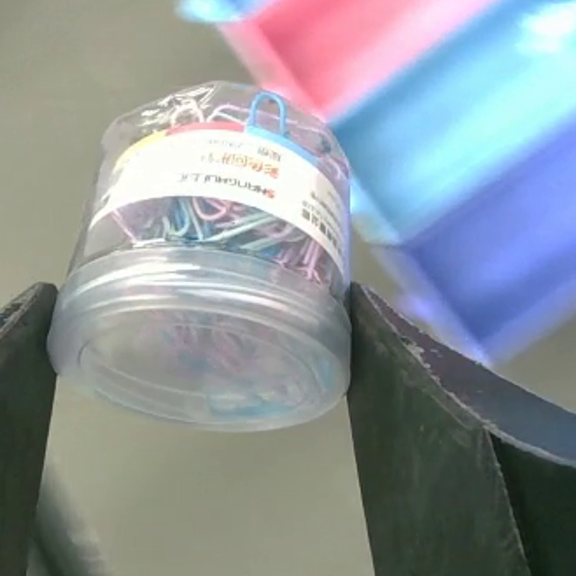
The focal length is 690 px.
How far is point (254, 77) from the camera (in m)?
0.46
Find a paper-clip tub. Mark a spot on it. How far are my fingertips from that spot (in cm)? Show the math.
Where the fingertips would meet: at (203, 299), depth: about 14.9 cm
Paper-clip tub: at (205, 238), depth: about 12.0 cm
Forward = object depth - fingertip depth = 12.0 - 14.9 = -2.9 cm
Right of the fingertips: about 0.1 cm
Down from the fingertips: about -1.4 cm
Total distance = sqrt(forward^2 + right^2 + down^2) = sqrt((-2.9)^2 + 0.1^2 + (-1.4)^2) = 3.2 cm
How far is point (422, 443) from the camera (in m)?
0.09
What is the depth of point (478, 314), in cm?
40.6
